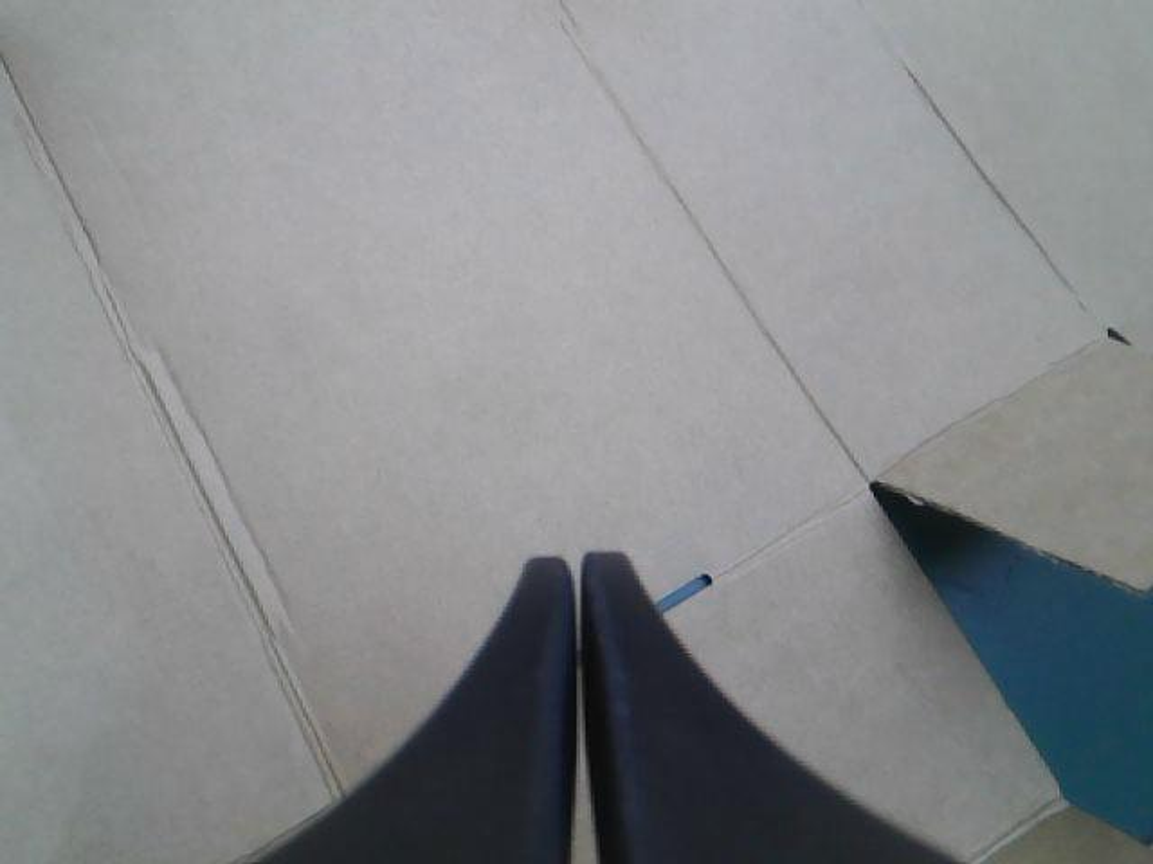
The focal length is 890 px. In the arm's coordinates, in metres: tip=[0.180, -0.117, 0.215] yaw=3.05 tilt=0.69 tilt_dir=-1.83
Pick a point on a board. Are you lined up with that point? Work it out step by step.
Board: pixel (453, 270)
Spot straight below the gripper: (511, 654)
Offset right in the picture ≈ -0.018 m
Offset up in the picture ≈ 0.122 m
Picture right, in the arm's axes = (cos(yaw), sin(yaw)) = (cos(3.05), sin(3.05)) = (-0.996, 0.091)
Picture up, in the arm's axes = (-sin(yaw), cos(yaw)) = (-0.091, -0.996)
Move = offset right × picture right + offset up × picture up = -0.018 × (-0.996, 0.091) + 0.122 × (-0.091, -0.996) = (0.007, -0.123) m
Goal = tip + move = (0.180, -0.117) + (0.007, -0.123) = (0.187, -0.240) m
Distance to move = √(0.007² + (-0.123)²) = 0.123 m
Lined up (within 0.02 m)? 0.123 ≥ 0.02, so no
